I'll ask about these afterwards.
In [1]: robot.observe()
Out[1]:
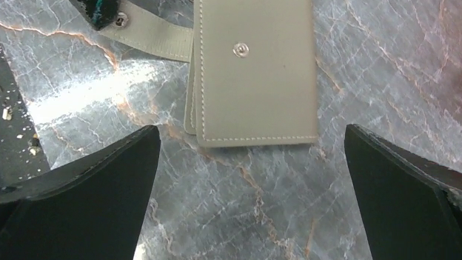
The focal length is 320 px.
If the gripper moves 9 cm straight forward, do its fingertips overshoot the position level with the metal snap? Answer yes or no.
yes
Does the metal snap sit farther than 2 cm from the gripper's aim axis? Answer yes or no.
no
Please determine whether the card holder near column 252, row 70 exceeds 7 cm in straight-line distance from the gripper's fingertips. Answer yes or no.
no
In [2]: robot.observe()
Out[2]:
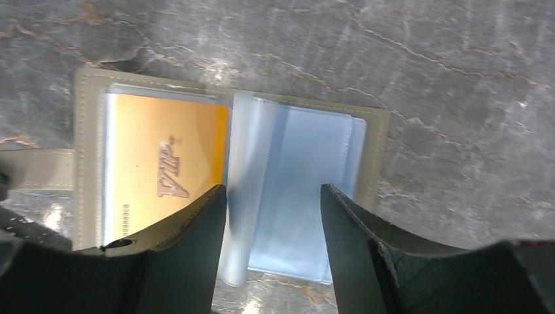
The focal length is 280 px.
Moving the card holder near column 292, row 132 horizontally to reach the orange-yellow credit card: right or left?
left
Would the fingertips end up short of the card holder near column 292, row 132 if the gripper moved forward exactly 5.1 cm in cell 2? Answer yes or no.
no
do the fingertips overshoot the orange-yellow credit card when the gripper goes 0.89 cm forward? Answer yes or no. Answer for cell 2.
no
